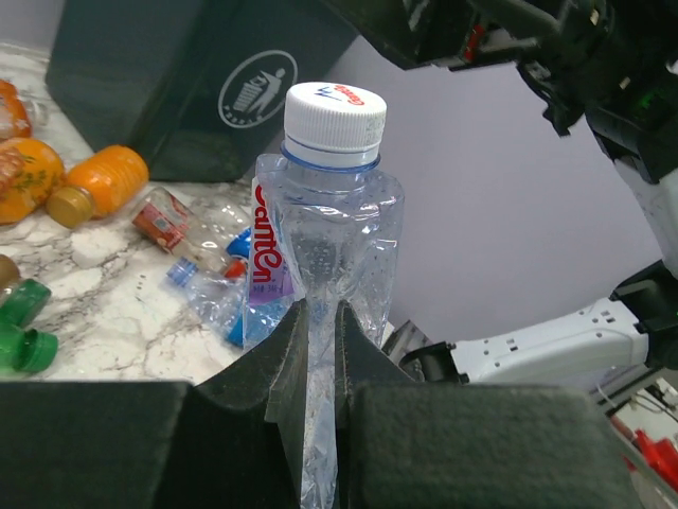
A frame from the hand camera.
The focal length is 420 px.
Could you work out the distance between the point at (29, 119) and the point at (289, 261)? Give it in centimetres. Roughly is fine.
The distance is about 51 centimetres.
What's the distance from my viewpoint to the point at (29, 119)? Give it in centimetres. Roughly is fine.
The depth is 48 centimetres.
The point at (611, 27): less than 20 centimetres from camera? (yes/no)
No.
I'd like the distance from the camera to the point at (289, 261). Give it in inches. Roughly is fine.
6 inches.
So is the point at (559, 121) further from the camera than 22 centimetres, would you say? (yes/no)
Yes.
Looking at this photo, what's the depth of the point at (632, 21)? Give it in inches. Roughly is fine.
The camera is 10 inches from the point at (632, 21).
